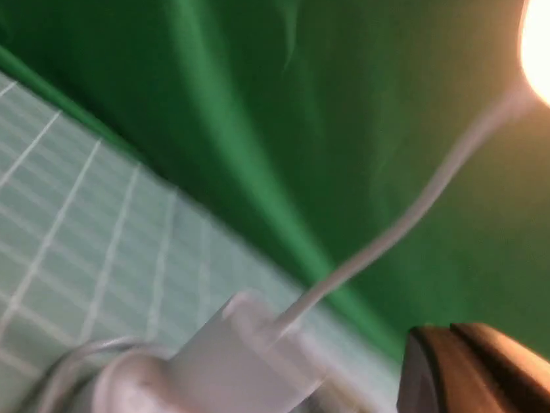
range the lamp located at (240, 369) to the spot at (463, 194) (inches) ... 16.7
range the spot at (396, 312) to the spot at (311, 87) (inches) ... 12.1
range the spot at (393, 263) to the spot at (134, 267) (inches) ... 13.7
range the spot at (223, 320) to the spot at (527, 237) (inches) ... 18.9
